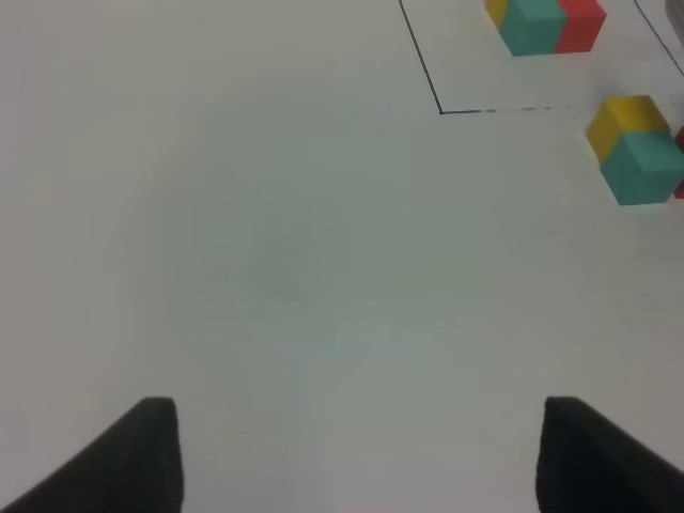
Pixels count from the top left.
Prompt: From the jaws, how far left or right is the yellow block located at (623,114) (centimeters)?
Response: About 20.5 centimeters to the right, I think.

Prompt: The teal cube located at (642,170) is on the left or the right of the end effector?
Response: I'd say right.

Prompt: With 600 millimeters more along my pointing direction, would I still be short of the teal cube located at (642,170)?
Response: No.

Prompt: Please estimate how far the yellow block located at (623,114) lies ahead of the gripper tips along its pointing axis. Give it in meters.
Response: Roughly 0.389 meters ahead of the tips.

